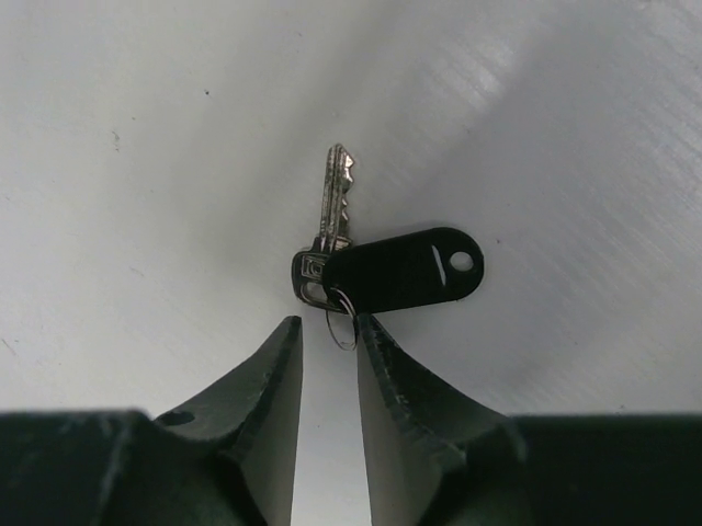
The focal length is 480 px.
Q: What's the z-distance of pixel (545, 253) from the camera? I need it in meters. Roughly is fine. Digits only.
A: 0.12
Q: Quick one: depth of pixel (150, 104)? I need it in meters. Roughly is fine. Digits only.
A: 0.15
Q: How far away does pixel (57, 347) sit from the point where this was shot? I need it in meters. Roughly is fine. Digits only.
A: 0.22
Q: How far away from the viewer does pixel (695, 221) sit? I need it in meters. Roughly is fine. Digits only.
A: 0.11
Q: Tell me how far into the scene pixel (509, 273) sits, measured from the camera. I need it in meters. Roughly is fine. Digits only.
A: 0.13
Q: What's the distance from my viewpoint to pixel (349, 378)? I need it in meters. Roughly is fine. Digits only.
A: 0.16
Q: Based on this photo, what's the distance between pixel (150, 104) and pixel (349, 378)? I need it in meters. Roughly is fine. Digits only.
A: 0.11
